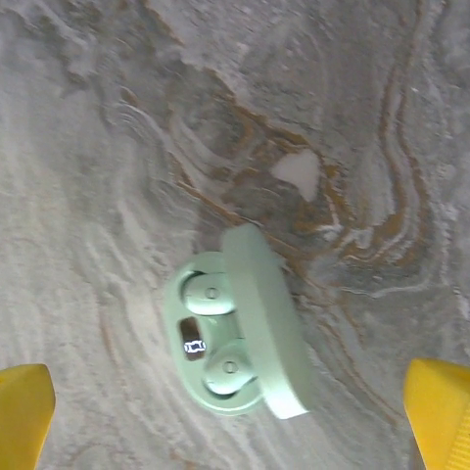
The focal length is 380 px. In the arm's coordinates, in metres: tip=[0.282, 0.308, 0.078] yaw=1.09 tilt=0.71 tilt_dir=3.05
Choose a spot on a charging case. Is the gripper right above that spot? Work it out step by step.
Charging case: at (204, 377)
Going straight down, the gripper lands at: (276, 354)
Offset right in the image ≈ -0.024 m
Offset up in the image ≈ -0.007 m
Image right, in the arm's axes = (cos(yaw), sin(yaw)) = (cos(1.09), sin(1.09)) = (0.462, 0.887)
Image up, in the arm's axes = (-sin(yaw), cos(yaw)) = (-0.887, 0.462)
Move = offset right × image right + offset up × image up = -0.024 × (0.462, 0.887) + (-0.007) × (-0.887, 0.462) = (-0.005, -0.025) m
New position = tip + move = (0.282, 0.308) + (-0.005, -0.025) = (0.277, 0.283) m
Distance to move = √((-0.005)² + (-0.025)²) = 0.025 m
Lined up (within 0.02 m)? 0.025 ≥ 0.02, so no
